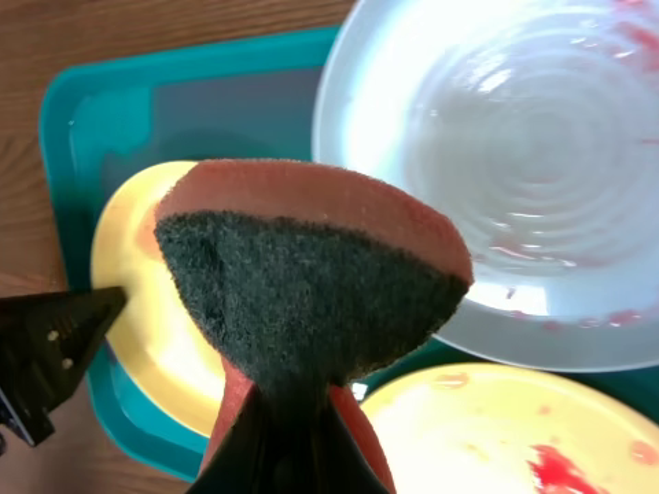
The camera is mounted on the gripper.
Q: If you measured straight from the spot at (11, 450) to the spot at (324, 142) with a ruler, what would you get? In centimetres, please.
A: approx. 53.5 centimetres
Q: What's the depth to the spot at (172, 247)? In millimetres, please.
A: approx. 78 millimetres
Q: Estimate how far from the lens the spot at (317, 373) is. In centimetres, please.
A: approx. 7.9 centimetres
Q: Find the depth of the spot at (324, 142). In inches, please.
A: approx. 8.2 inches
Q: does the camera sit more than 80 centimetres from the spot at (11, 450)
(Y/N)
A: N
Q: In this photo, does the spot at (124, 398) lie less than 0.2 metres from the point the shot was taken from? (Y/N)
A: N
